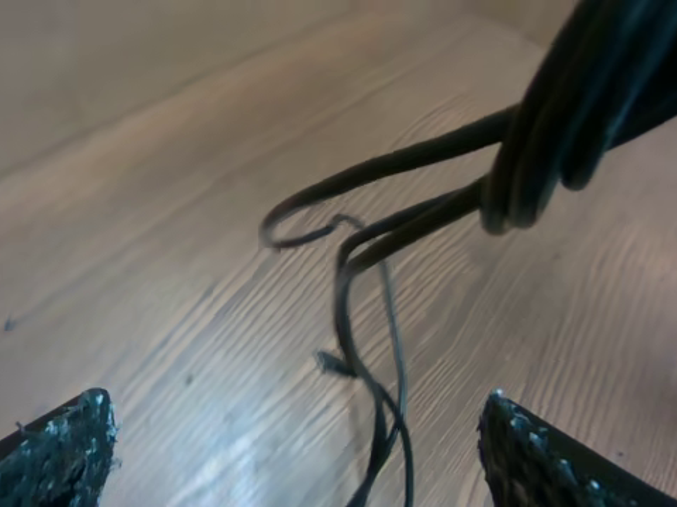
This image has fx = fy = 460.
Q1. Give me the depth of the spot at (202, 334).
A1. 40.9 cm

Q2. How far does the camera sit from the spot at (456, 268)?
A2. 51.7 cm

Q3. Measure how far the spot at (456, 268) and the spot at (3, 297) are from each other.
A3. 45.0 cm

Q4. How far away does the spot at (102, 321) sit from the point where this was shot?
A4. 39.5 cm

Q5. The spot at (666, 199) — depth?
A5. 66.7 cm

